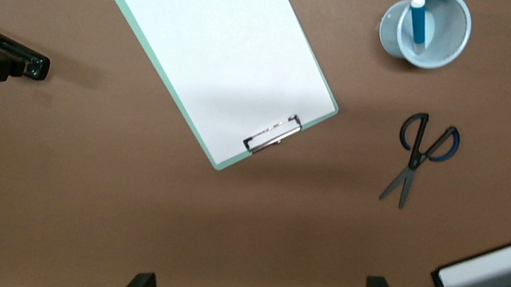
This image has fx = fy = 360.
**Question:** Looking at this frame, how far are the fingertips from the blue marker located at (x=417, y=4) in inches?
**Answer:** The gap from the gripper tips to the blue marker located at (x=417, y=4) is around 14.4 inches.

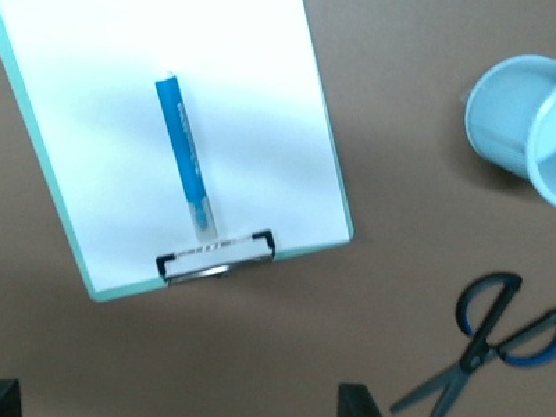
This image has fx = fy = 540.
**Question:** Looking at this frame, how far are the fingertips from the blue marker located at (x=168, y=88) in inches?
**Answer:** The gap from the gripper tips to the blue marker located at (x=168, y=88) is around 10.5 inches.

